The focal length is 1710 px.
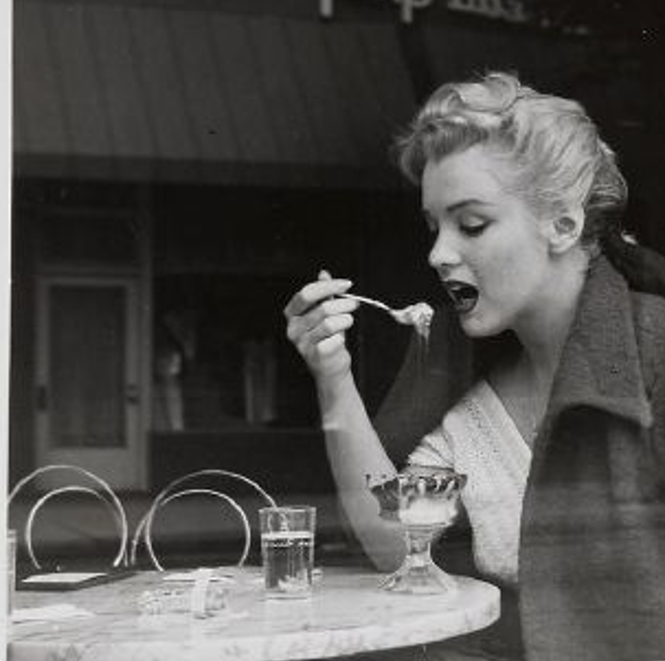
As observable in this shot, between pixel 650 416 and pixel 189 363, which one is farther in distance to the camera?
pixel 189 363

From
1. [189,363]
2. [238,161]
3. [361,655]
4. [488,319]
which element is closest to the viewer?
[361,655]

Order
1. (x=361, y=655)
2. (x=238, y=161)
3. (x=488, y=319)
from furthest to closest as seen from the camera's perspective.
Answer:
(x=238, y=161) → (x=488, y=319) → (x=361, y=655)

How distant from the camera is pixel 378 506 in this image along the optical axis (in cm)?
242

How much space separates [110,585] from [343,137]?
1.37 meters

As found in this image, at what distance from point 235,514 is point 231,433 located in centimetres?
49

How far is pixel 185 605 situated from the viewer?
2.25 m

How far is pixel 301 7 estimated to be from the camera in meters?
4.37

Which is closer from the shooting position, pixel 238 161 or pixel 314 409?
pixel 314 409

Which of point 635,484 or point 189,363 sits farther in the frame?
point 189,363

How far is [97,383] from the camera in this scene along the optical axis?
307 centimetres

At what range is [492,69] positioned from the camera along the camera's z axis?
2.81 m

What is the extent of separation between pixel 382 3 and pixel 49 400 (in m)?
1.89

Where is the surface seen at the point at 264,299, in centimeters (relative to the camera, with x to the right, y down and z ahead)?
(-12, -6, 313)

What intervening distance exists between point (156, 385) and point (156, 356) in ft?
0.48

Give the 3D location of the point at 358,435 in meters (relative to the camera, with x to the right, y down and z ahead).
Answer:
(0.04, 0.15, 2.48)

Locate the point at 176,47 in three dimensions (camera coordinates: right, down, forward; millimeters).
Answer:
(-385, -702, 4265)

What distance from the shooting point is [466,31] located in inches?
144

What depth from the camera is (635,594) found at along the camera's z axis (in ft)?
7.18

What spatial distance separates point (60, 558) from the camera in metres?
2.67

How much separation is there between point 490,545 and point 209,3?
7.93 ft

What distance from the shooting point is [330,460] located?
8.24 ft

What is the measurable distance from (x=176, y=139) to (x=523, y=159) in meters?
1.82
